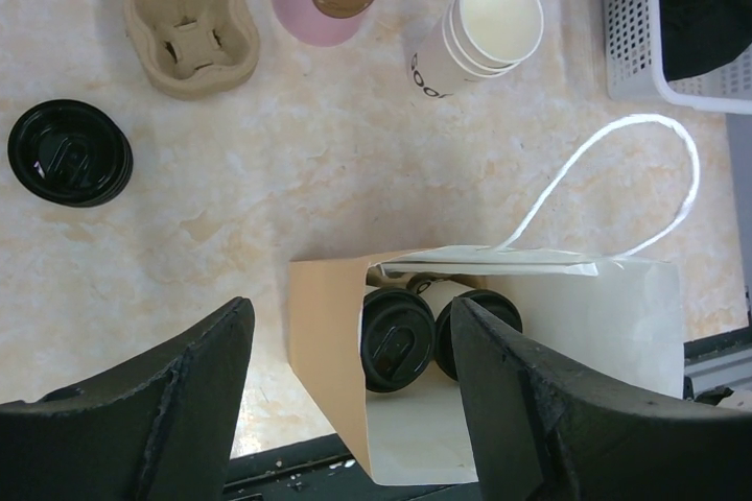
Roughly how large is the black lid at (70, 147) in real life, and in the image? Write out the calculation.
True size ≈ 9.1 cm
Opposite edges: (70, 100), (70, 206)
Apparent size = 206 - 100 = 106 px
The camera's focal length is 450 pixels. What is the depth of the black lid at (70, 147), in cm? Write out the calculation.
Depth = focal length × true size / apparent size = 450 × 9.1 / 106 = 38.6 cm
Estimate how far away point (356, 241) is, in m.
0.512
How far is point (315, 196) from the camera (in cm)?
50.0
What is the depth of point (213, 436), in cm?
10.7
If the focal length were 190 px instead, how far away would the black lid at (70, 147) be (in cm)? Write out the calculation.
Depth = focal length × true size / apparent size = 190 × 9.1 / 106 = 16.3 cm
